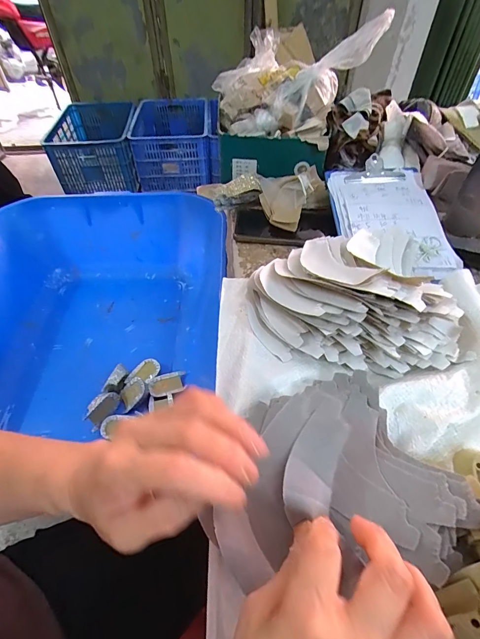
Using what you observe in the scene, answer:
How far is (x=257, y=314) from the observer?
37.3cm

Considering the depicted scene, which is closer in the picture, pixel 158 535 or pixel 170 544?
pixel 158 535

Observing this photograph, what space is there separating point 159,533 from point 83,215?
74.5cm

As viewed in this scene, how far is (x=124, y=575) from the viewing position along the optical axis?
0.342 meters

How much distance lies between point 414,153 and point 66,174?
1832 mm

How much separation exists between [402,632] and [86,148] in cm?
198.2

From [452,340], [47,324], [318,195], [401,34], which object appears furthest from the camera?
[401,34]

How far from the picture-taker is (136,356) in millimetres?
683

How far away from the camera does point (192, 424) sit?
0.611 ft

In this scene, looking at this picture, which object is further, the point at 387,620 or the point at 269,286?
the point at 269,286

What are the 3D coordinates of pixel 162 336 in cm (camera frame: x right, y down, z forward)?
(-16.4, 3.6, 70.4)

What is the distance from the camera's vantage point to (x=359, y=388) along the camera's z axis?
303mm

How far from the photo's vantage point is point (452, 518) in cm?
21.4

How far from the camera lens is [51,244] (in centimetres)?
77.1

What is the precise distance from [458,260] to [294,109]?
13.80 inches

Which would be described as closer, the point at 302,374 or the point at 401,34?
the point at 302,374

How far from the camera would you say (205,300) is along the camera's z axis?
0.720 m

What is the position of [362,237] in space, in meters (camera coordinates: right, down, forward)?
(0.142, -0.096, 0.386)

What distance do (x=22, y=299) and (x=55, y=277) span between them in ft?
0.317

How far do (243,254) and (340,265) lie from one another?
0.561 ft

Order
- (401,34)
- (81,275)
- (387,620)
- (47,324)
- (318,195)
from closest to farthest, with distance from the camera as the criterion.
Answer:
(387,620) < (318,195) < (47,324) < (81,275) < (401,34)

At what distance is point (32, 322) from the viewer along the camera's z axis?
707 mm

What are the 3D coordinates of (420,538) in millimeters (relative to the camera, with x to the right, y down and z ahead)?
(117, 142, 214)
